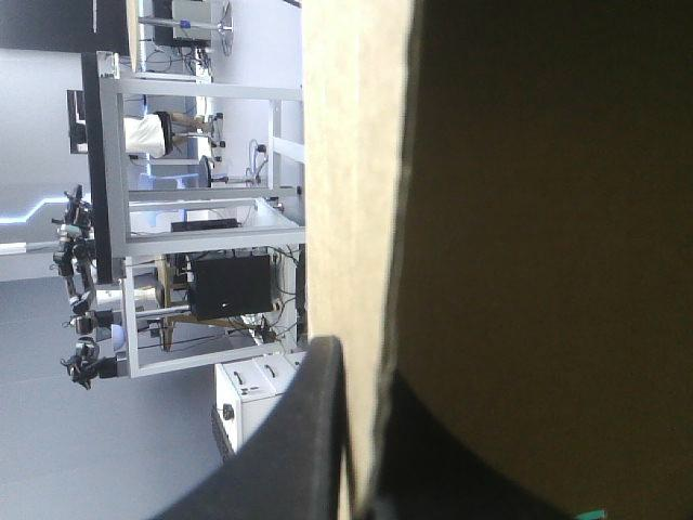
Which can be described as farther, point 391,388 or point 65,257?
point 65,257

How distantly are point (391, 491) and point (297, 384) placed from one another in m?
0.034

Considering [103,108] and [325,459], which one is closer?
[325,459]

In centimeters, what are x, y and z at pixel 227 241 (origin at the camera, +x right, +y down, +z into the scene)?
(-14.3, 1.0, 67.1)

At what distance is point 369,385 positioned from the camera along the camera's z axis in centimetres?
9.3

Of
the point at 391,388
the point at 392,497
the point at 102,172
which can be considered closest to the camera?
the point at 392,497

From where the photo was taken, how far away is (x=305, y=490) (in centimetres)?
6.4

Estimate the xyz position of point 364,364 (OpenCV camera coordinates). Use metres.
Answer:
(0.004, 0.024, 0.099)

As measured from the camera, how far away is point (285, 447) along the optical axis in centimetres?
7.5

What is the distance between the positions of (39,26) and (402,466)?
0.991 metres

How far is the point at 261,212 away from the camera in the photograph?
764 mm

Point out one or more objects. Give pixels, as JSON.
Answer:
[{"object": "box", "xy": [357, 164]}]

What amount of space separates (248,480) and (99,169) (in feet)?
2.098

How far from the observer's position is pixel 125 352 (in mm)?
675

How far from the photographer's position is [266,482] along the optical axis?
6.6 cm

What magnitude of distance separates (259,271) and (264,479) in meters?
0.694

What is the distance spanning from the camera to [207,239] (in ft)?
2.181

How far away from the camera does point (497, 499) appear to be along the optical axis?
2.39 inches
